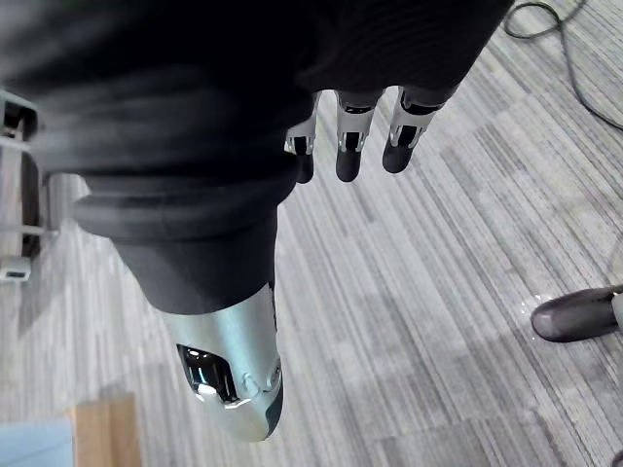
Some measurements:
| nearer the camera, point [304, 268] or point [568, 214] | Point [568, 214]. |
| point [356, 346] camera depth | 26 inches. |
| point [564, 142] depth | 21 inches. |
| Euclidean distance point [568, 214] to point [564, 142] | 5 inches. |
| camera-to-point [442, 362] distance | 22 inches. |
| closest between point [220, 381] and point [425, 292] | Point [220, 381]. |
| Distance (point [356, 346], point [220, 381]) | 25 inches. |
| 3D distance between point [304, 268] and point [442, 362] | 15 inches. |
